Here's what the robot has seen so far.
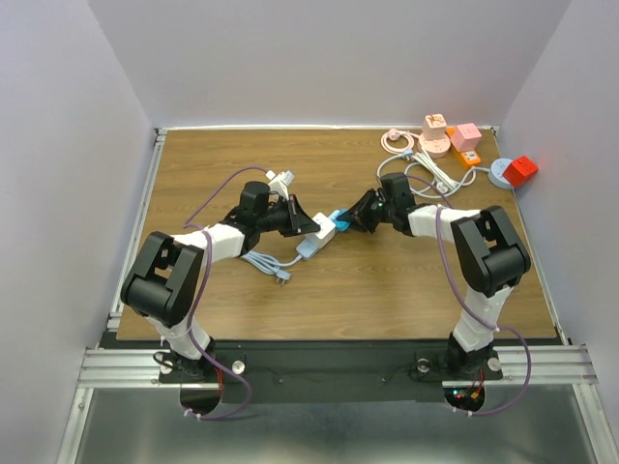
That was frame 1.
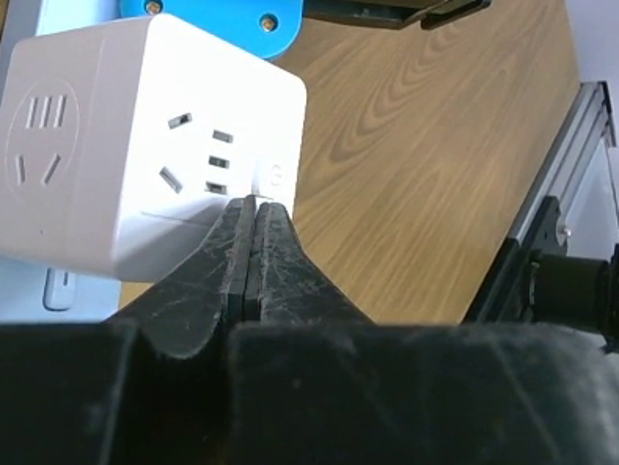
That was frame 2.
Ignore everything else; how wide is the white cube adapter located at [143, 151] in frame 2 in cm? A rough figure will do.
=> 8 centimeters
